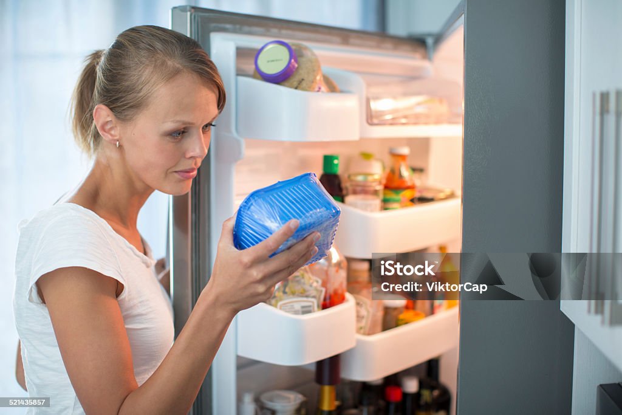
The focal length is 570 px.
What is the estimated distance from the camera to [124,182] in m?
0.89

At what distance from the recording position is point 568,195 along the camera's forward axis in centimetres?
75

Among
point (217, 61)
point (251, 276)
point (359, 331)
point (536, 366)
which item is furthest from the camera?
point (359, 331)

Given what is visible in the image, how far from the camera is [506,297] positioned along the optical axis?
80 cm

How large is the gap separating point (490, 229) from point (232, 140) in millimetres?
450

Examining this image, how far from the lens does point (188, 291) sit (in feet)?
3.25

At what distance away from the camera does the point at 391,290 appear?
46.1 inches

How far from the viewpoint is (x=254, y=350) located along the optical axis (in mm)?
1019

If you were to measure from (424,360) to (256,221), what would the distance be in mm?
707

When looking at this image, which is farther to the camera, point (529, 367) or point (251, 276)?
point (529, 367)

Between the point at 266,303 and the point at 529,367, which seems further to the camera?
the point at 266,303

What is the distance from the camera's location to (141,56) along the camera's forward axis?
813mm

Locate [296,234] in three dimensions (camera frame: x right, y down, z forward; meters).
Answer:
(-0.02, 0.03, 0.66)

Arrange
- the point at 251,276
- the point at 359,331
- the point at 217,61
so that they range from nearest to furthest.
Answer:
1. the point at 251,276
2. the point at 217,61
3. the point at 359,331

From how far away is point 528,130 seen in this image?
779 mm

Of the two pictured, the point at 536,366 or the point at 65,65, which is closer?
the point at 536,366

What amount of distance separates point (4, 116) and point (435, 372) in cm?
119

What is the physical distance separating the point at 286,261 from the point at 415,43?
81 centimetres

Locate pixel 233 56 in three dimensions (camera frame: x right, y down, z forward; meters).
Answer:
(-0.13, -0.26, 0.97)

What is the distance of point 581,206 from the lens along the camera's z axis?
0.70 meters

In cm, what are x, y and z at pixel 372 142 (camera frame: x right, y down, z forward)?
(15, -15, 134)

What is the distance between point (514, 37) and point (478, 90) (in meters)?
0.09

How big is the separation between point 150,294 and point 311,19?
1.04 meters
